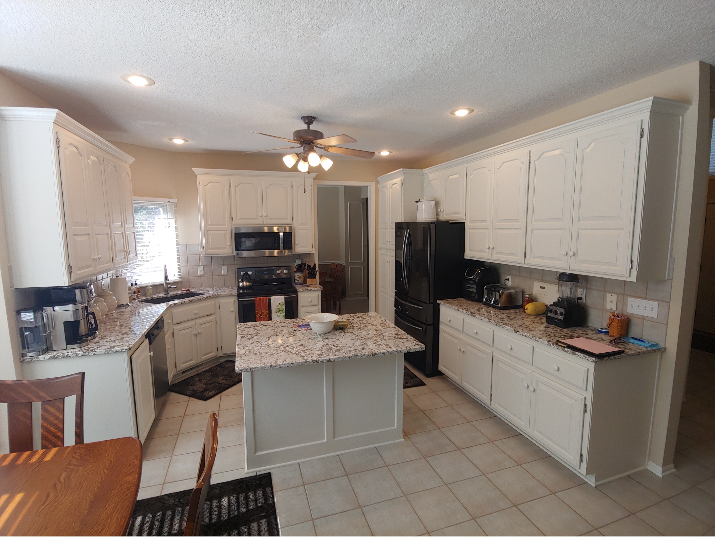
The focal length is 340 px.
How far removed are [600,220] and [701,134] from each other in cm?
69

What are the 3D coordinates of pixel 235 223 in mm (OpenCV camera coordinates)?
(-1528, -560, 4242)

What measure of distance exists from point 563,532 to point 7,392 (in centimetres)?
280

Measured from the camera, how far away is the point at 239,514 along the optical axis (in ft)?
6.34

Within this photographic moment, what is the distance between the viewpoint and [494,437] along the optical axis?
104 inches

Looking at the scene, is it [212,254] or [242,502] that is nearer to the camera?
[242,502]

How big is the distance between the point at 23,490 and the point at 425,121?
11.0ft

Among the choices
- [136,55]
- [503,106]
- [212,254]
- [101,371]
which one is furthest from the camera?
[212,254]

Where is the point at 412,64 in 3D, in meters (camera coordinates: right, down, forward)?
(0.32, -1.20, 1.98)

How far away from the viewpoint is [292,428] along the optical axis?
91.9 inches

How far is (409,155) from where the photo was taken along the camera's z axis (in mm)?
4598

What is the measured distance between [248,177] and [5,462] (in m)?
3.47

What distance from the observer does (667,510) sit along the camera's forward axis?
1.93m

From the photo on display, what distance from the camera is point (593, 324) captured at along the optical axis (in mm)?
2568

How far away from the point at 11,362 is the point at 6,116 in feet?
4.71

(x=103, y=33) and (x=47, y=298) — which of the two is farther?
(x=47, y=298)

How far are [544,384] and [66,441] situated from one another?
320 cm

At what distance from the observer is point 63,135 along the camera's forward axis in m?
2.10

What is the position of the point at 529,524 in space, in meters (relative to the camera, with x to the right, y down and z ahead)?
(0.94, 1.40, 1.86)

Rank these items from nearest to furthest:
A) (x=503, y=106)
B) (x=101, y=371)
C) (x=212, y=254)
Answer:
(x=101, y=371)
(x=503, y=106)
(x=212, y=254)

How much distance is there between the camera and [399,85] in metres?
2.28

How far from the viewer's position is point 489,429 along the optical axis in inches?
109

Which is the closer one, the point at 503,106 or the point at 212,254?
the point at 503,106
